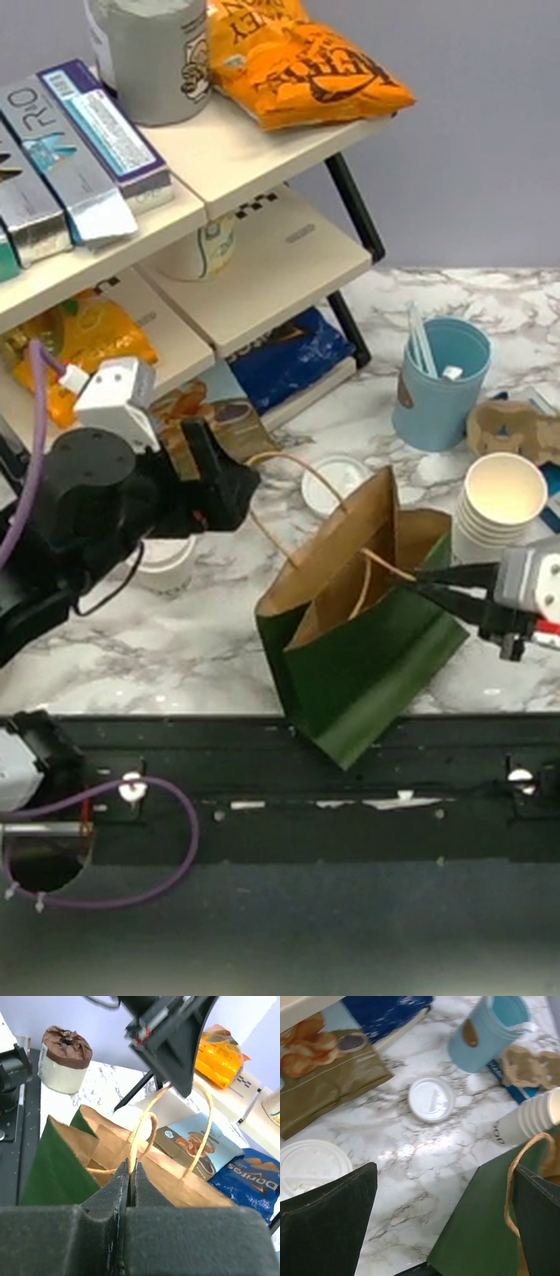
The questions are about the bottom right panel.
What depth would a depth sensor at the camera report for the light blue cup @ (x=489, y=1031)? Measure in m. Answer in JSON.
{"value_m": 0.421}
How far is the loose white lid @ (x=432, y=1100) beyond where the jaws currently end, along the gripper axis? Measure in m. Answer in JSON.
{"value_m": 0.270}
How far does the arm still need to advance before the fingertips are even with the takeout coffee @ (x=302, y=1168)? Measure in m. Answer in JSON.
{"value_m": 0.054}
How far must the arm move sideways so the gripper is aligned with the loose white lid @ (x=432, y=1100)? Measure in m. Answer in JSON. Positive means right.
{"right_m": -0.034}
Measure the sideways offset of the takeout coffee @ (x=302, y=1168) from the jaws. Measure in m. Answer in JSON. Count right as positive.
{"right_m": -0.160}
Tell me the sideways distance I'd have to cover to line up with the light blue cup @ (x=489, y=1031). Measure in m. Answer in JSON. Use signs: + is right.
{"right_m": 0.074}
